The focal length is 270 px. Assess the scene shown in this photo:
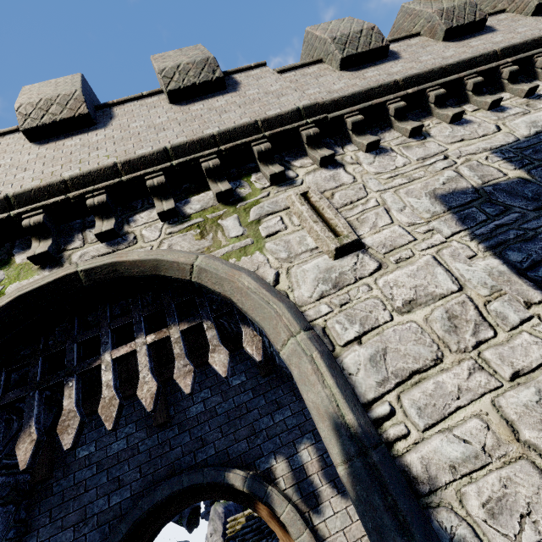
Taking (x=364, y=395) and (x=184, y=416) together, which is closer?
(x=364, y=395)

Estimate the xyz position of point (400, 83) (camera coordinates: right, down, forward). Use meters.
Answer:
(2.78, -4.01, 5.80)

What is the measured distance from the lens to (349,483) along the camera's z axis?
2.26 metres

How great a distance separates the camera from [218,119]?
5.49 meters

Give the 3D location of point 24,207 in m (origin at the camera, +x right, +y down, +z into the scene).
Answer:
(-4.13, -1.07, 4.54)

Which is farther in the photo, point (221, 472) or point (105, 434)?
point (105, 434)

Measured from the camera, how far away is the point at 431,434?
8.18 feet

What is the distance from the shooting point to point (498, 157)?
4809 millimetres

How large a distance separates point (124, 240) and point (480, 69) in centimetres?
820

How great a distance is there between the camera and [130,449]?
16.0 ft

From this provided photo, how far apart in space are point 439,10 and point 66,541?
13429mm

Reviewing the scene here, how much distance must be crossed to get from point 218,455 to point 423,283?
4.33 metres

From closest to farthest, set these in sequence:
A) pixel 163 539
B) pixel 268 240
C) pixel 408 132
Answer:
pixel 268 240, pixel 408 132, pixel 163 539

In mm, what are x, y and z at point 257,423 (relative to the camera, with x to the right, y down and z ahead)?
(-238, 2772, 4914)

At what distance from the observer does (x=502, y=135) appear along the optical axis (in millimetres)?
5168

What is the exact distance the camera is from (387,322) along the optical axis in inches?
125

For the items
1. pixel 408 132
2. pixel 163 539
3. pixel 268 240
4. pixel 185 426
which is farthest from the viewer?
pixel 163 539

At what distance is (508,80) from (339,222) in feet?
19.4

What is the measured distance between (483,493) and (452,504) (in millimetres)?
275

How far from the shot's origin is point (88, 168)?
4859 mm

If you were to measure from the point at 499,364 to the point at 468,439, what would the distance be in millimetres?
860

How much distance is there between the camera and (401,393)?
2715 mm

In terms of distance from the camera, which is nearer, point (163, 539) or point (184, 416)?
point (184, 416)
